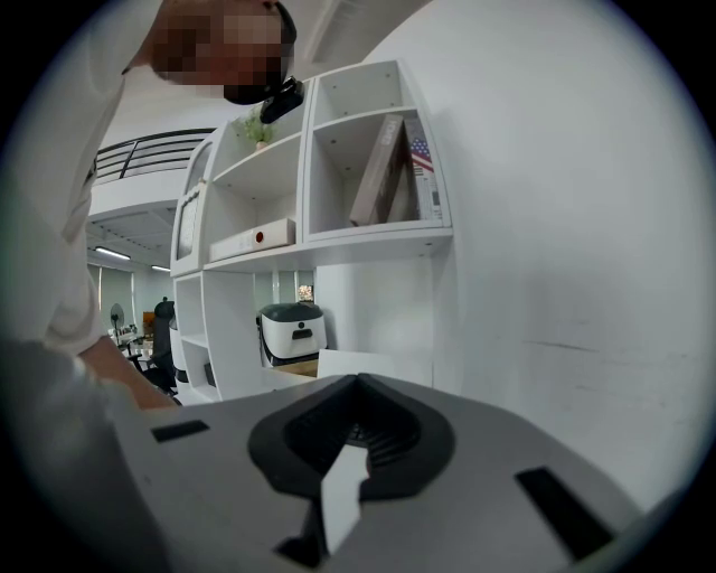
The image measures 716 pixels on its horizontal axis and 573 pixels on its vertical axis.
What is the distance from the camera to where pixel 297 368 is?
1.07 metres

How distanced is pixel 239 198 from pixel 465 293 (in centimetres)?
81.8

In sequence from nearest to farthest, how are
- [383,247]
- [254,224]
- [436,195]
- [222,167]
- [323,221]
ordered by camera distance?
[436,195]
[383,247]
[323,221]
[222,167]
[254,224]

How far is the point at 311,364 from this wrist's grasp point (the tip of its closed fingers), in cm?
114.7

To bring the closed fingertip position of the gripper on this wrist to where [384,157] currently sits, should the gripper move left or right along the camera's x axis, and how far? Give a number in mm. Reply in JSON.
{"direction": "right", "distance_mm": 55}

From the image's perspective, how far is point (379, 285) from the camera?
0.89 m

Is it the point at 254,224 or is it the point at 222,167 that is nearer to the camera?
the point at 222,167

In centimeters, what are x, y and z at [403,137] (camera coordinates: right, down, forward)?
(9.7, -33.6, 29.4)

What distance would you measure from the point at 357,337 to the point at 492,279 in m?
0.95

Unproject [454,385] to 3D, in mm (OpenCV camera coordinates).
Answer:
(182, 186, 271)

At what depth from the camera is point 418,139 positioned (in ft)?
0.88

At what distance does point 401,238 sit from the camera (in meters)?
0.28

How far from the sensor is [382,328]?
0.88 metres

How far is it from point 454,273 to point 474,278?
0.494ft

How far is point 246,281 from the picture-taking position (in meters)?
0.61

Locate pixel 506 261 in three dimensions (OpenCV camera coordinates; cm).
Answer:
(36.6, -6.7, 34.1)

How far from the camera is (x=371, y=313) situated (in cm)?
97.3

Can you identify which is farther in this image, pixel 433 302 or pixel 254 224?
pixel 254 224

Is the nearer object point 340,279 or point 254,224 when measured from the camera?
point 254,224

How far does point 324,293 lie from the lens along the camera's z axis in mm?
1603

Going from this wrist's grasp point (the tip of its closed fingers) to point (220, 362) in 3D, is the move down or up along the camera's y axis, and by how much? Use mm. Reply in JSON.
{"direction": "down", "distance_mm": 203}

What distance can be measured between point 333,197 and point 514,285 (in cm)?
53.7

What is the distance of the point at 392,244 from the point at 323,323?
4.223 feet

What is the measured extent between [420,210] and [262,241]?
34.0 centimetres

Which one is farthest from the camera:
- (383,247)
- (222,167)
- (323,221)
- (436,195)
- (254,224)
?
(254,224)

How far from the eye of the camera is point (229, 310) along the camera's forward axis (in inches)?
20.58

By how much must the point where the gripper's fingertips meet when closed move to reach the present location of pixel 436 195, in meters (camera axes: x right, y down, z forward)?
(0.145, -0.220, 0.158)
